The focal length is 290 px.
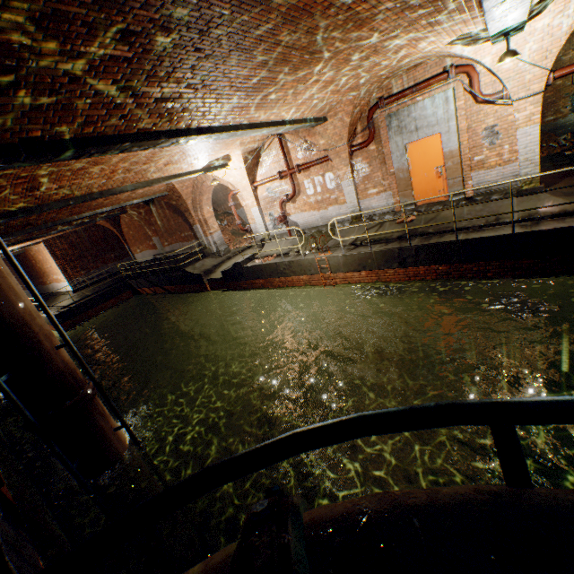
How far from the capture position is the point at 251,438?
10977mm

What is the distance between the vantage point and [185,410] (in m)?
13.8

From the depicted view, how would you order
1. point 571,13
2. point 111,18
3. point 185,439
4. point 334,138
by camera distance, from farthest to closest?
point 185,439, point 334,138, point 571,13, point 111,18

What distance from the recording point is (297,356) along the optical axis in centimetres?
1359

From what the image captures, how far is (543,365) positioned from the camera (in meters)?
8.34

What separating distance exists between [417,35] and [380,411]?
23.2 feet

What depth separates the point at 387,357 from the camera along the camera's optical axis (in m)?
11.1

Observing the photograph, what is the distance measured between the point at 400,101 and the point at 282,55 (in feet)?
20.4

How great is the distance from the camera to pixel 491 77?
25.6ft

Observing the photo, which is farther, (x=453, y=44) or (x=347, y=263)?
(x=347, y=263)

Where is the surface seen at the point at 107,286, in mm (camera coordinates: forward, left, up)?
(20891, 13089, 33)

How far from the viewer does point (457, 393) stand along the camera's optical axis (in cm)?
919

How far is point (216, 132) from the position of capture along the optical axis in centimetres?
586

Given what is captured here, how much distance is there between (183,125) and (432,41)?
5.54 metres

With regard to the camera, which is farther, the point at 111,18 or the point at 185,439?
the point at 185,439

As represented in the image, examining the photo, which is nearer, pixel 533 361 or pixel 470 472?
pixel 470 472

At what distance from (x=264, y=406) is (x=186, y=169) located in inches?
392

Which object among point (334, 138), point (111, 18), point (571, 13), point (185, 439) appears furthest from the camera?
point (185, 439)

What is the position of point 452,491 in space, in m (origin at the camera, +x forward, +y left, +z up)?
(1.04, -0.60, -0.74)

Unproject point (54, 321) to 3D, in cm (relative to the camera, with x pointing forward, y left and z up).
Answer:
(526, 427, -63)

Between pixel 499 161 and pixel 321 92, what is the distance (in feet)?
18.8

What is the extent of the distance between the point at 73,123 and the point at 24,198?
189 inches

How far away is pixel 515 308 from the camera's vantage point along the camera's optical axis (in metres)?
8.06
